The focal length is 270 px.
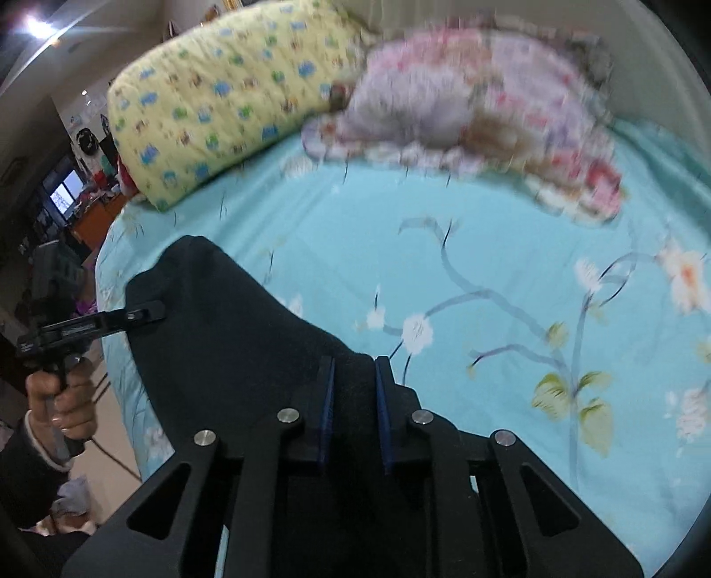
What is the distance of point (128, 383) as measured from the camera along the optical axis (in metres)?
0.24

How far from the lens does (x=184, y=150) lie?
34.7 cm

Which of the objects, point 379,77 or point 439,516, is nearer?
point 439,516

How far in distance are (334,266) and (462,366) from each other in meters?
0.15

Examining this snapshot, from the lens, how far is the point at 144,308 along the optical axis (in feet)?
0.64

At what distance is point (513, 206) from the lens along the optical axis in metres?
0.24

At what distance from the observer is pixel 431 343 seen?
0.626ft

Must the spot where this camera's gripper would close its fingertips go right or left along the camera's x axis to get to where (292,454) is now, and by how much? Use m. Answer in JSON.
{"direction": "left", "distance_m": 0.018}

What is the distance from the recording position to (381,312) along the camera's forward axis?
218 mm

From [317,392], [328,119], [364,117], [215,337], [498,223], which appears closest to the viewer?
[317,392]

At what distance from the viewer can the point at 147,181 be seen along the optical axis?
1.103ft

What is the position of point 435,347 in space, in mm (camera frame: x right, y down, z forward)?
(59, 39, 188)

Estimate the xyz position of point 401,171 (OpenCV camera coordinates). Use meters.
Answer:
(0.062, -0.153, 0.320)

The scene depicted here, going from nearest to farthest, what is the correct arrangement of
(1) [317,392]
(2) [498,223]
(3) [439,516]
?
(3) [439,516], (1) [317,392], (2) [498,223]

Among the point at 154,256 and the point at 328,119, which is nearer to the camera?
the point at 154,256

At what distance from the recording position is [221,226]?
0.34m

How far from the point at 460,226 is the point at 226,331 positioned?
0.22 meters

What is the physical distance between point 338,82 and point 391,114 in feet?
0.55

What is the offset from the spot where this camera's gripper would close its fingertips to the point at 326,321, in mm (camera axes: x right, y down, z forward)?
(-23, -12, 97)

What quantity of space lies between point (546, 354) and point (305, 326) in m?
0.18

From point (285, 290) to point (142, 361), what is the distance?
0.505 feet

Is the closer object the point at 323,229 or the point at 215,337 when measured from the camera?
the point at 215,337

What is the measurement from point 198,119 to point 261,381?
442mm

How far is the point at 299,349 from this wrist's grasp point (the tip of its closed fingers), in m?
0.06

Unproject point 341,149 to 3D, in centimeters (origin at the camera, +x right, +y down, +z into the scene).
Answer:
(-1.7, -22.1, 38.1)

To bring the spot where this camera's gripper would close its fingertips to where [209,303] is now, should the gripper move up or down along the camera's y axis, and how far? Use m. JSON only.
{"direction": "up", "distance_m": 0.027}

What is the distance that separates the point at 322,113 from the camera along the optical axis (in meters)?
0.42
